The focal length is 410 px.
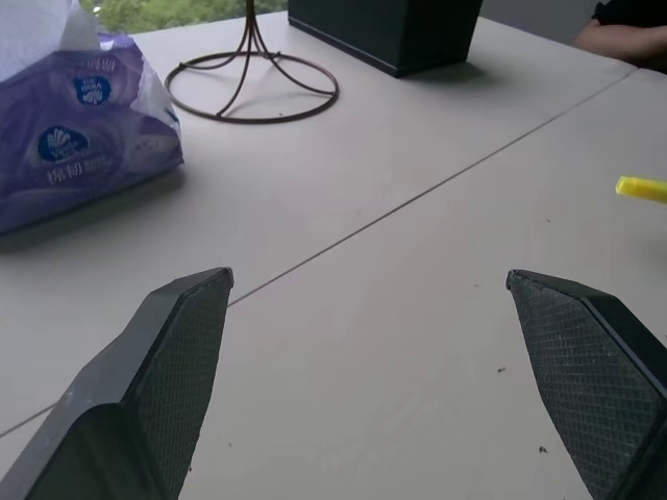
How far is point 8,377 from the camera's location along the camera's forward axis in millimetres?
182

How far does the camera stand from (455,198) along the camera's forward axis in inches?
12.10

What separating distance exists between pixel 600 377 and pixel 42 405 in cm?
20.5

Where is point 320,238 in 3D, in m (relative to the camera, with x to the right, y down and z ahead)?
(-0.009, -0.009, 0.265)

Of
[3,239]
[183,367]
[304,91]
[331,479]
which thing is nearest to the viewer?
[183,367]

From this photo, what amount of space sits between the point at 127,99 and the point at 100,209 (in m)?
0.074

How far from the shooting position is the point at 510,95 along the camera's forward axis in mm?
475

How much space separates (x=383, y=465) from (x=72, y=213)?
24.1cm

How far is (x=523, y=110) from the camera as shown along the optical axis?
1.452 ft

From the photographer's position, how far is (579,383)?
0.074m

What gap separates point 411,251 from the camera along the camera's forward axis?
0.261 m

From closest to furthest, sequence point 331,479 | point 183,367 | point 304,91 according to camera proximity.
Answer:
point 183,367 → point 331,479 → point 304,91

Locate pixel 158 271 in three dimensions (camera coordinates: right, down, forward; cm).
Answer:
(-10.0, 1.1, 23.4)

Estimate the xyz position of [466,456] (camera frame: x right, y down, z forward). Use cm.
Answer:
(5.5, 8.5, 16.9)

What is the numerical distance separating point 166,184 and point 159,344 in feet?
0.838

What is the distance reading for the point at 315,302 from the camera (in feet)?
0.743

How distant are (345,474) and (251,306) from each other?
0.317ft

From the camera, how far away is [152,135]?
27.7 cm

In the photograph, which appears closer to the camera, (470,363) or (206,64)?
(470,363)

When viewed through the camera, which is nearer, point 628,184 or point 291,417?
point 291,417

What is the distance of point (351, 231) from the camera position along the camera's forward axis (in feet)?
0.890

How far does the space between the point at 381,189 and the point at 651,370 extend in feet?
0.849

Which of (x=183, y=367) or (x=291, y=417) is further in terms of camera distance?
(x=291, y=417)
